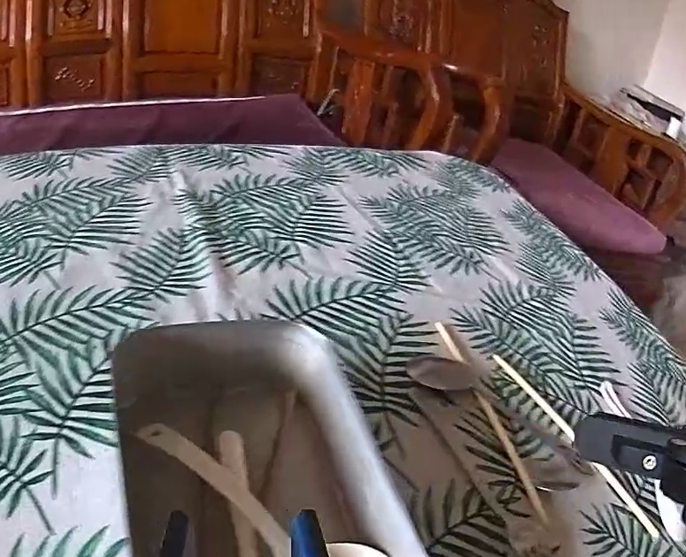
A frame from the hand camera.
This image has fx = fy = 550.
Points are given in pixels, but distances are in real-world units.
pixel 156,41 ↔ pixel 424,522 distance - 119cm.
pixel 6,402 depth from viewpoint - 28cm.
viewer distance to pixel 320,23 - 125cm.
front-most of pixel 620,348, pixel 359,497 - Pixel 359,497.
